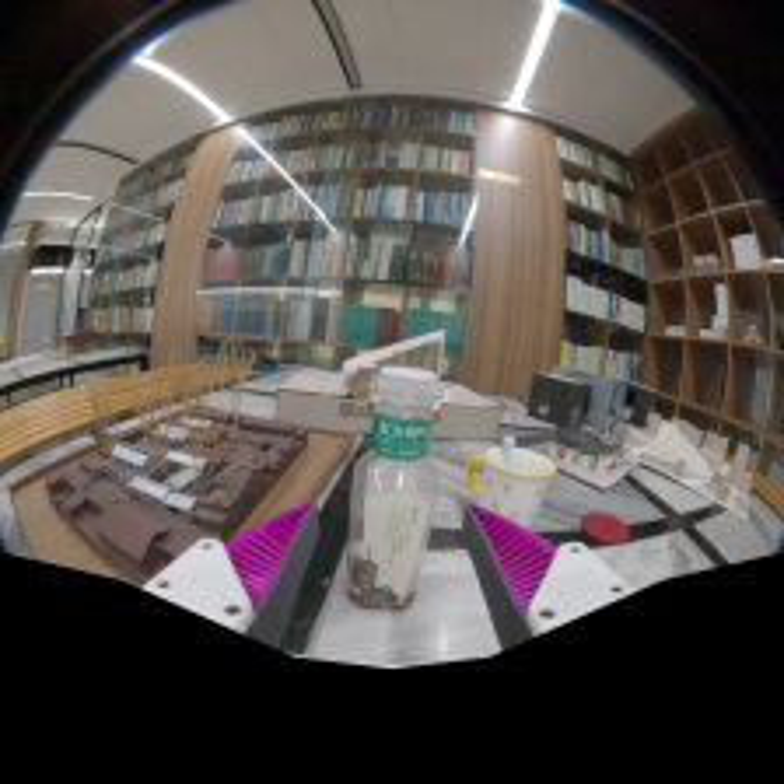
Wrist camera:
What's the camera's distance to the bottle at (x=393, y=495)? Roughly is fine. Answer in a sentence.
The z-distance from the camera to the bottle at (x=393, y=495) is 19 cm.
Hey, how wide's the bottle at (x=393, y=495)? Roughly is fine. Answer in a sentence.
The width across the bottle at (x=393, y=495) works out to 6 cm.
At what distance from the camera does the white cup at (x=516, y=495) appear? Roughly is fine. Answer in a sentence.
From the look of it, the white cup at (x=516, y=495) is 33 cm from the camera.
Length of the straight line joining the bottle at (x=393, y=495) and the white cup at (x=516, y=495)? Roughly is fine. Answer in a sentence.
Taking depth into account, the bottle at (x=393, y=495) and the white cup at (x=516, y=495) are 21 cm apart.
